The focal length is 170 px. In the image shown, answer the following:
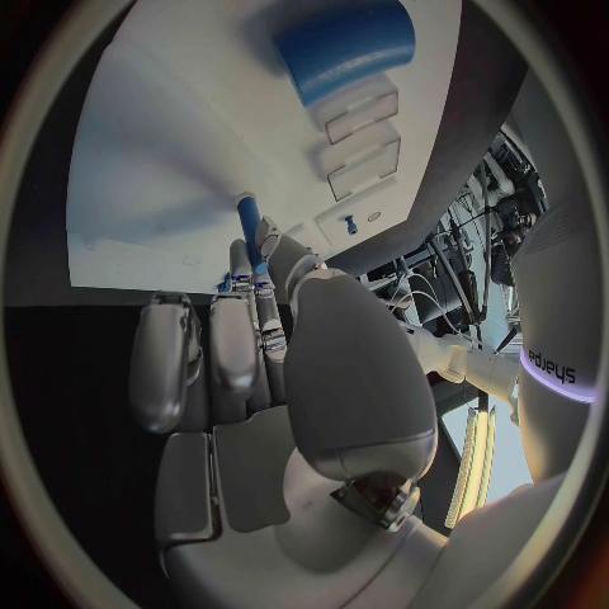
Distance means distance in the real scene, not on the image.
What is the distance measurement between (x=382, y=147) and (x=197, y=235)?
17.8cm

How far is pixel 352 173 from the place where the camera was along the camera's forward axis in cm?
12.5

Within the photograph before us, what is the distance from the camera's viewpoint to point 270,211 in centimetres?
16.4

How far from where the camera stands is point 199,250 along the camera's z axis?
0.561ft

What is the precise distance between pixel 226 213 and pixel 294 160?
0.232 ft

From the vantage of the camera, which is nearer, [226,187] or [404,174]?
[226,187]

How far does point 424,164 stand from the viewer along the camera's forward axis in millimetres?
152

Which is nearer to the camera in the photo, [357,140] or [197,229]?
[357,140]

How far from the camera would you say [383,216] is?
0.819 feet

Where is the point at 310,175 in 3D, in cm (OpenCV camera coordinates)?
(0.9, -9.4, 13.9)

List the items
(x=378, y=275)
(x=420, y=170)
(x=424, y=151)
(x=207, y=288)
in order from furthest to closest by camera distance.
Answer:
1. (x=378, y=275)
2. (x=207, y=288)
3. (x=420, y=170)
4. (x=424, y=151)

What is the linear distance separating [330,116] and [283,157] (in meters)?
0.044

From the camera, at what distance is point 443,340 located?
39.1 centimetres

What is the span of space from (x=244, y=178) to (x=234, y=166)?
0.55 inches

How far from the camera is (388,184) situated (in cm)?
17.3

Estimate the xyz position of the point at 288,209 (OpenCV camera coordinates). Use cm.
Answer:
(-1.2, -8.1, 17.3)

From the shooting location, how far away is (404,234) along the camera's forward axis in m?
0.388

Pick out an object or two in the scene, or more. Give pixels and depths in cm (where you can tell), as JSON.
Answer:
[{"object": "peg", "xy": [249, 222]}, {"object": "board", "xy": [190, 141], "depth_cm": 7.1}]
